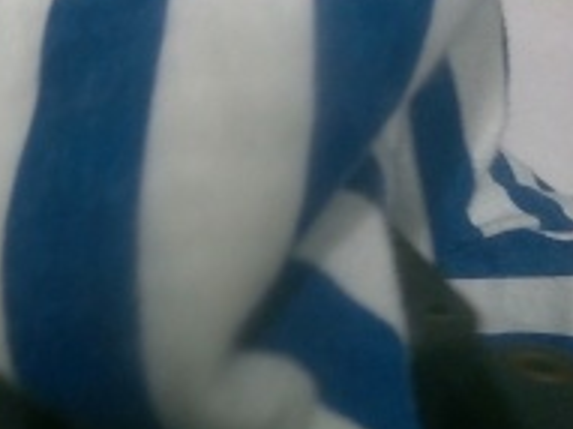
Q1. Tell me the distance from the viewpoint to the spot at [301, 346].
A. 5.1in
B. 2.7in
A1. B

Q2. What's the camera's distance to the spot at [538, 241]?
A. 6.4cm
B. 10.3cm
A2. B

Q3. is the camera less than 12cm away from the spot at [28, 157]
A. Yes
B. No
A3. A

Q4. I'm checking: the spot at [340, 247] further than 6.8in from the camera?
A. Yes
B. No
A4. B

